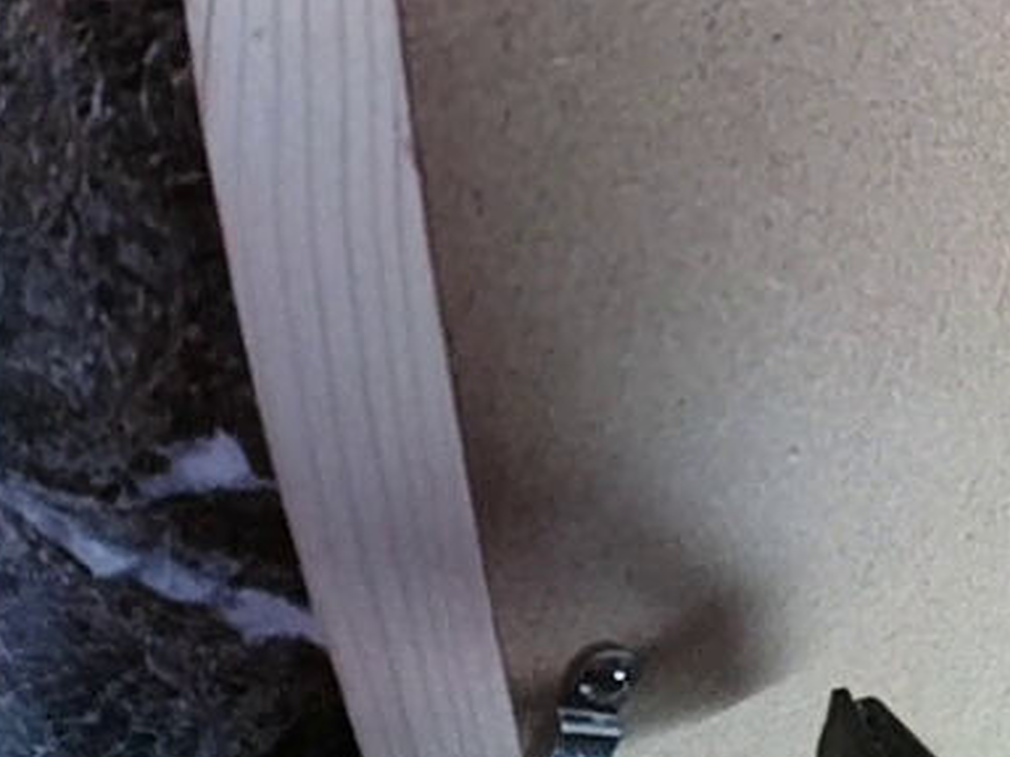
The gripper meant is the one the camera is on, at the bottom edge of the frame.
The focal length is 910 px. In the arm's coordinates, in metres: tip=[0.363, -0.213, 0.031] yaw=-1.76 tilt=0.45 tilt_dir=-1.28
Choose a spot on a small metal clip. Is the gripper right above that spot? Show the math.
Small metal clip: at (605, 671)
Where the gripper would land: (568, 713)
Gap right in the picture ≈ 0.004 m
Gap up in the picture ≈ 0.005 m
Picture right, in the arm's axes = (cos(yaw), sin(yaw)) = (cos(-1.76), sin(-1.76)) = (-0.188, -0.982)
Picture up, in the arm's axes = (-sin(yaw), cos(yaw)) = (0.982, -0.188)
Move = gap right × picture right + gap up × picture up = 0.004 × (-0.188, -0.982) + 0.005 × (0.982, -0.188) = (0.004, -0.005) m
New position = tip + move = (0.363, -0.213) + (0.004, -0.005) = (0.367, -0.218) m
Distance to move = √(0.004² + (-0.005)²) = 0.006 m
Lined up (within 0.02 m)? 0.006 < 0.02, so yes
